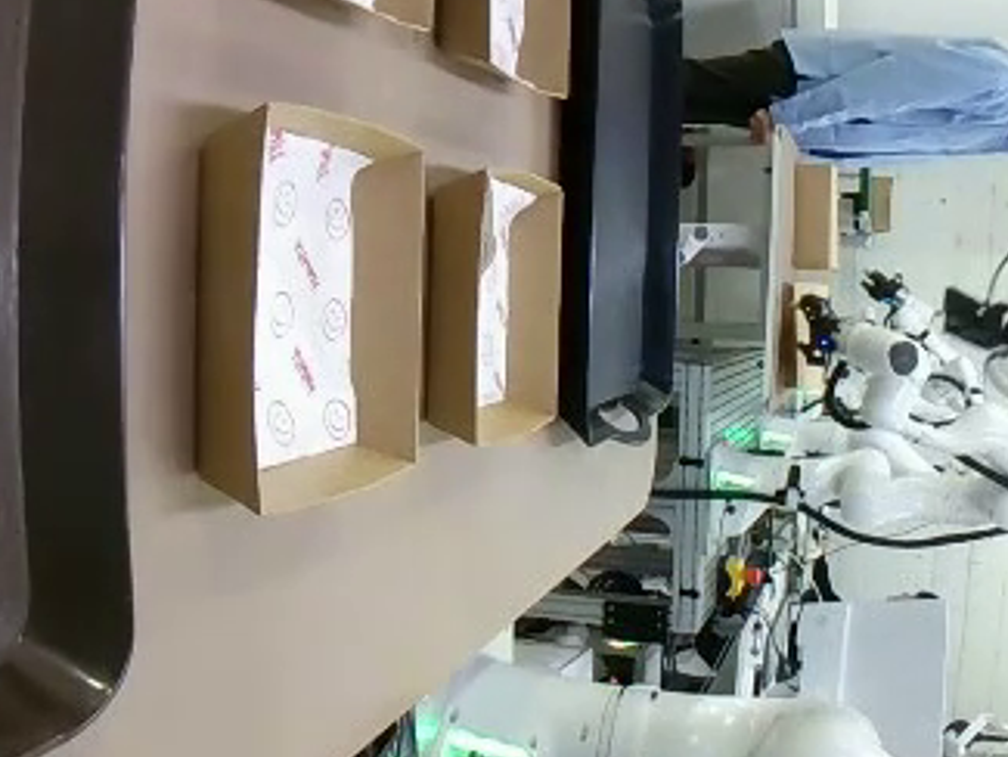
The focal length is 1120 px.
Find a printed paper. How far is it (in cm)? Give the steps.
Position in the image: (305, 401)
Edge pixels: (302, 456), (316, 140)
Size in the image = sqrt((316 - 302)^2 + (456 - 140)^2) = 316 px
True size: about 13.0 cm
Distance from the camera = focal length * true size / size in the image = 1120 * 13.0 / 316 = 46.1 cm
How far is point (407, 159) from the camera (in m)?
0.49
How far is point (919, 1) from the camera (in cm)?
398.9
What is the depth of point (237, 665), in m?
0.43
